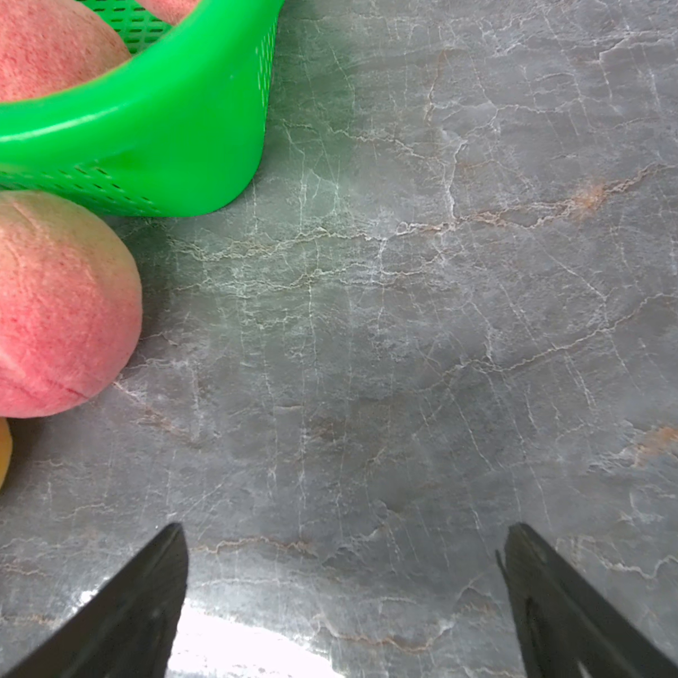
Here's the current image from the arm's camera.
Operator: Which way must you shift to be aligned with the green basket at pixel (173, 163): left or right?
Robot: Going by the photo, left.
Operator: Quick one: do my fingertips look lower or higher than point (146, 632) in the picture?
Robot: The fingertips are higher in the picture.
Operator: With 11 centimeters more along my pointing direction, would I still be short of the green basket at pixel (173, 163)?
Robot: no
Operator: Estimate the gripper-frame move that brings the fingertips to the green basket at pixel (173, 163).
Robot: Move the gripper 5.8 centimeters left, 7.7 centimeters up and 7.8 centimeters forward.
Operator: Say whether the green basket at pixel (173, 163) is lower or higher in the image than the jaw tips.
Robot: The green basket at pixel (173, 163) is higher in the image.
